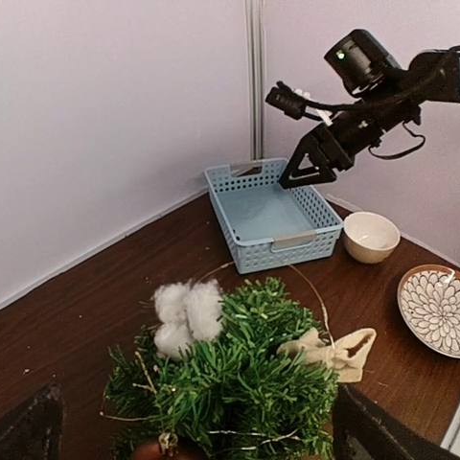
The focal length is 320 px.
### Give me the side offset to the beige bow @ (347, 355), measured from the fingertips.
122 millimeters right.

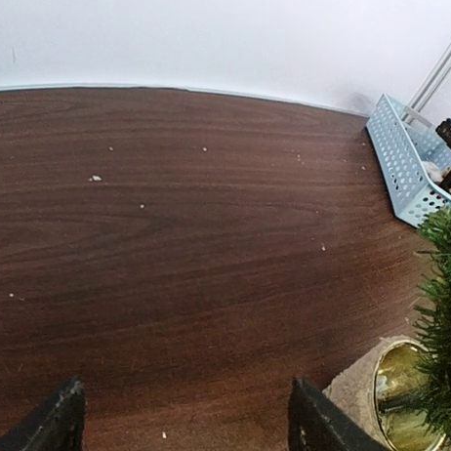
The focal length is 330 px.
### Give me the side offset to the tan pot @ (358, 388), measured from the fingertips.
122 millimeters right.

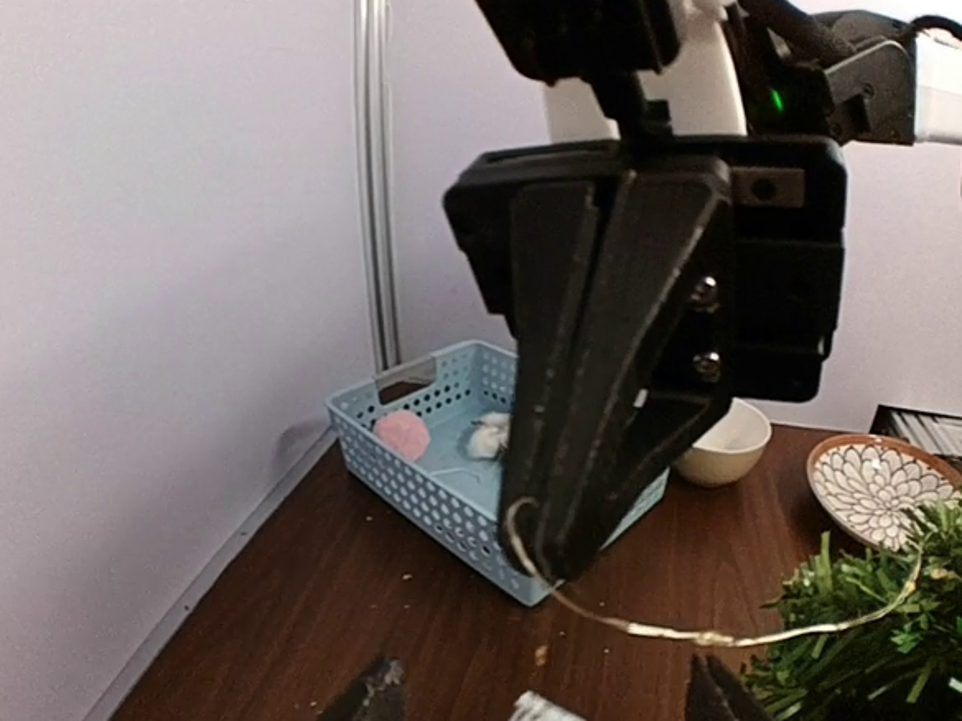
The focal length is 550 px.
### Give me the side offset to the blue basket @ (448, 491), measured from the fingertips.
73 millimeters left.

